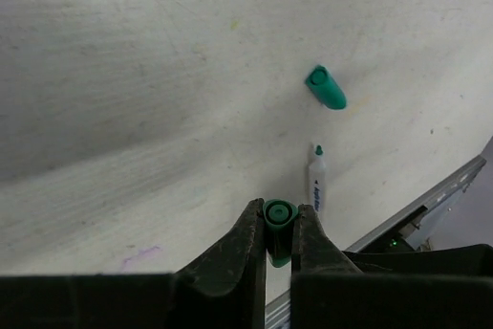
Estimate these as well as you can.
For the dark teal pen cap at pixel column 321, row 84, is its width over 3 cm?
No.
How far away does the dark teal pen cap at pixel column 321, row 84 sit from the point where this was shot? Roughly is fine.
0.19 m.
